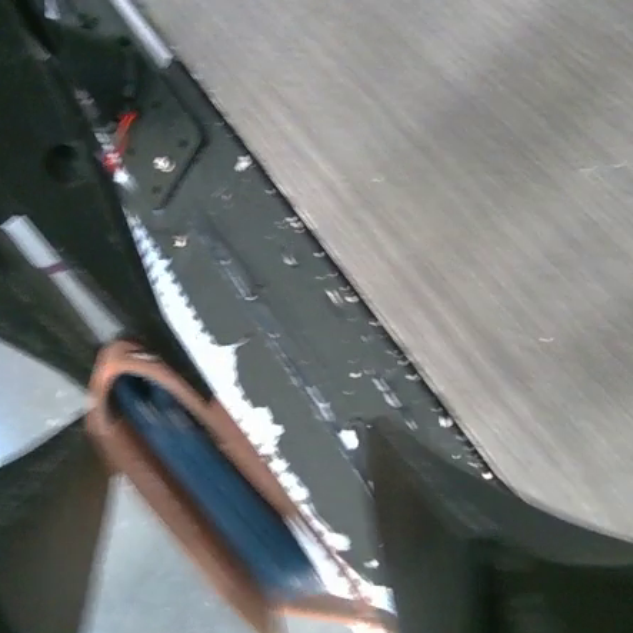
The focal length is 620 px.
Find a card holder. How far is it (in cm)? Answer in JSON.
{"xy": [172, 442], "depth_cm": 12.7}
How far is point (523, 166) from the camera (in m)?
0.270
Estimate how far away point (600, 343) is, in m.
0.256
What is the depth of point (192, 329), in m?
0.426
